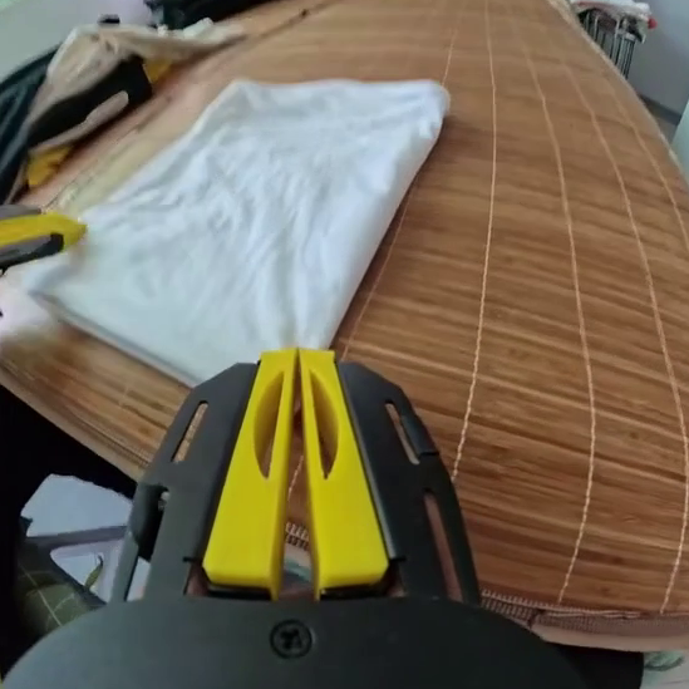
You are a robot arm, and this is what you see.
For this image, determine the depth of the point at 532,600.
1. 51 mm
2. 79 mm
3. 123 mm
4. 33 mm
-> 3. 123 mm
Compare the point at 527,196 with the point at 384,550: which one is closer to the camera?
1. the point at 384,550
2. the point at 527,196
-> 1. the point at 384,550
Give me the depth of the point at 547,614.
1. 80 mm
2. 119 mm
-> 2. 119 mm
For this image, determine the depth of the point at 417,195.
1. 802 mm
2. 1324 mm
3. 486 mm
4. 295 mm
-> 4. 295 mm
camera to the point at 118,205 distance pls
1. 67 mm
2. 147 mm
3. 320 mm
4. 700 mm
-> 3. 320 mm
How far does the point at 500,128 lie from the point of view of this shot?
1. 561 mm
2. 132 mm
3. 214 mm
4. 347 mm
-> 4. 347 mm
